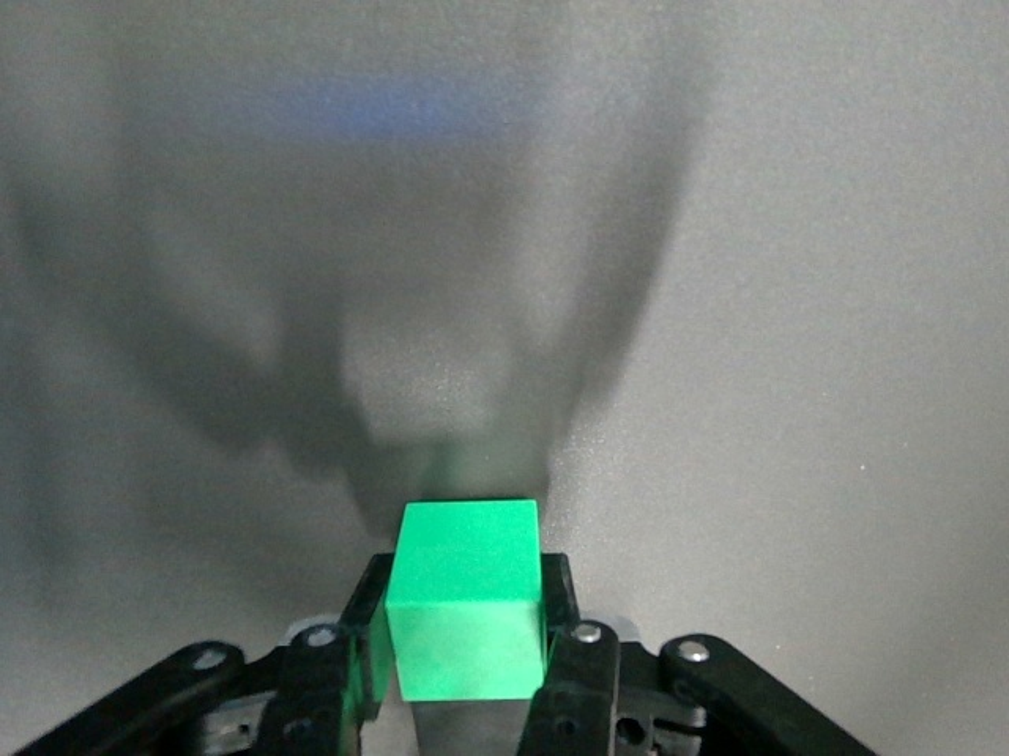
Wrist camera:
length the green cube please
Report lengths in inches. A rough figure will do. Don't use digits.
two inches
Tell me if the green cube is wider than 0.71 inches. Yes or no?
yes
